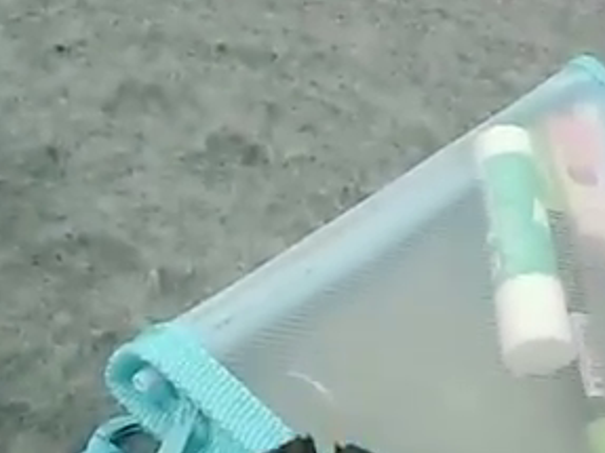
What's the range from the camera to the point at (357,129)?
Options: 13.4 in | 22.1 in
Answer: 13.4 in
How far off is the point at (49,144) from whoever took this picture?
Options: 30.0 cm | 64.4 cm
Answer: 30.0 cm
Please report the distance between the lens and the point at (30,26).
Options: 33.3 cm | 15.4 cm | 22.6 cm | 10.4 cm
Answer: 33.3 cm
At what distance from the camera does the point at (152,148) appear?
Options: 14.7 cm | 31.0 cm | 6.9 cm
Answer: 31.0 cm
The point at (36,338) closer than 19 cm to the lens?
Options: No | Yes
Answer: No
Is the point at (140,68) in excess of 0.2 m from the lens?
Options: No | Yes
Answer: Yes
